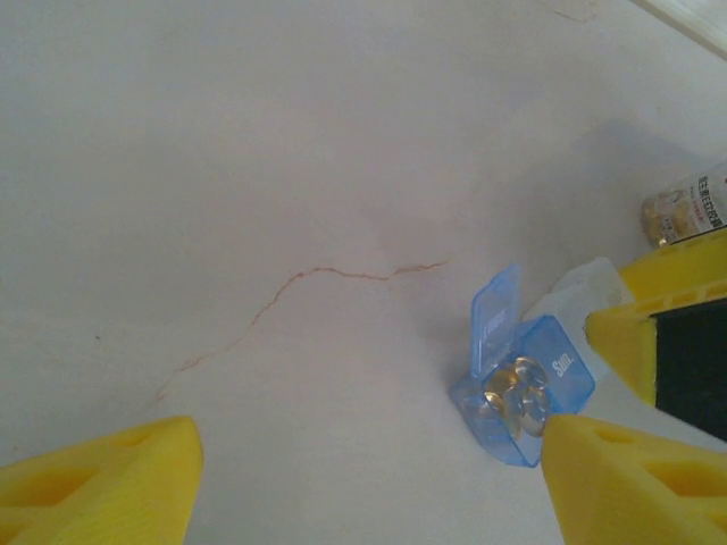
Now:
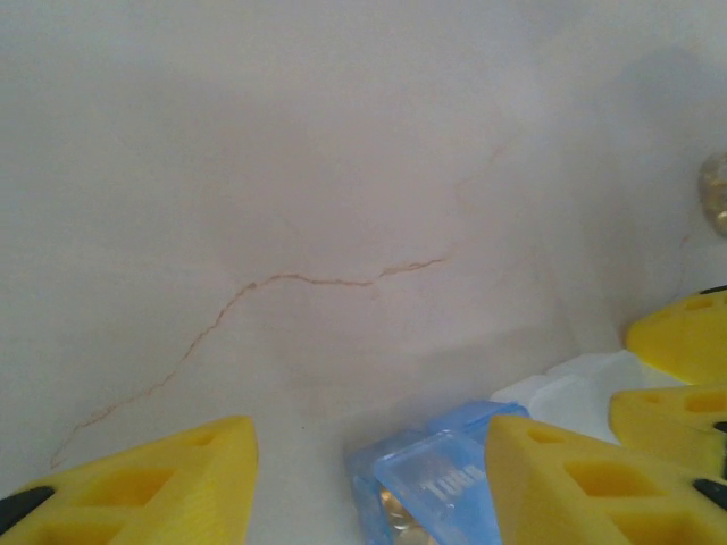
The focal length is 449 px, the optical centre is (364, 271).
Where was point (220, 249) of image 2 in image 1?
[276, 246]
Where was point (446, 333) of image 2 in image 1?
[448, 321]
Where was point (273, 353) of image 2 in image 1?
[316, 327]
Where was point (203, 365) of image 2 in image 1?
[265, 331]
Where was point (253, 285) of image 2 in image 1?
[301, 274]
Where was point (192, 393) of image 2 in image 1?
[257, 353]
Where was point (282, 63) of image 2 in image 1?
[317, 114]
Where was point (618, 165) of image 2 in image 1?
[575, 198]
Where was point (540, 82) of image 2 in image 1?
[508, 134]
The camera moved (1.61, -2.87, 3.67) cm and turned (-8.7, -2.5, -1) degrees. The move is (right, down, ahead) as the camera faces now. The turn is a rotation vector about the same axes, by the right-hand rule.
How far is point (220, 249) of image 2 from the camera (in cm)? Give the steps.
Match in image 1: (276, 246)
Lens distortion: small
Corrected for the turn = (276, 246) rotated by (8.7, 2.5, 1) degrees = (296, 176)
Shift in x = 296 − 220 = 76 px
Pixels from centre = 296 − 364 = -68 px
Depth = (focal length × move right − pixels from centre × move ahead) ÷ shift = (449 × 1.61 − (-68) × 3.67) ÷ 76 = (722.89 − (-249.56)) ÷ 76 = 972.45 ÷ 76 = 12.8 cm
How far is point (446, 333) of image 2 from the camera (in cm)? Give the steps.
Match in image 1: (448, 321)
Lens distortion: small
Corrected for the turn = (448, 321) rotated by (8.7, 2.5, 1) degrees = (468, 254)
Shift in y = 254 − 333 = -79 px
Pixels from centre = 254 − 271 = -17 px
Depth = (focal length × move down − pixels from centre × move ahead) ÷ shift = (449 × (-2.87) − (-17) × 3.67) ÷ (-79) = (-1288.63 − (-62.39)) ÷ (-79) = -1226.24 ÷ (-79) = 15.5 cm
